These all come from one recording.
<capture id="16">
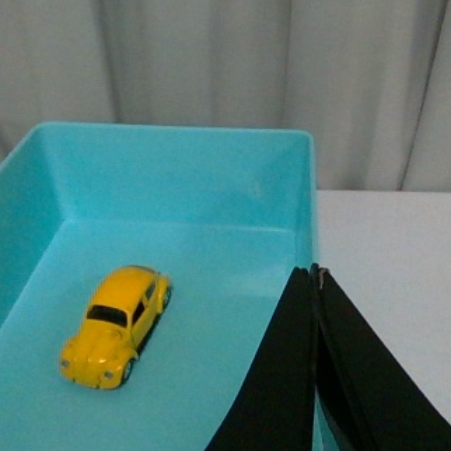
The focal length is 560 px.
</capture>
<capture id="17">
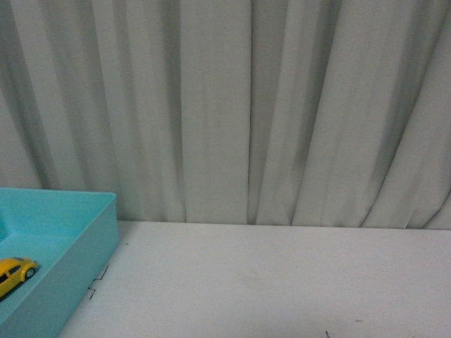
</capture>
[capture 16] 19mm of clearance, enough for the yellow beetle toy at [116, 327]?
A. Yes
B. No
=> B
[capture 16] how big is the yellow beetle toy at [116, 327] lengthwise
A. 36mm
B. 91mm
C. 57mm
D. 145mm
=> B
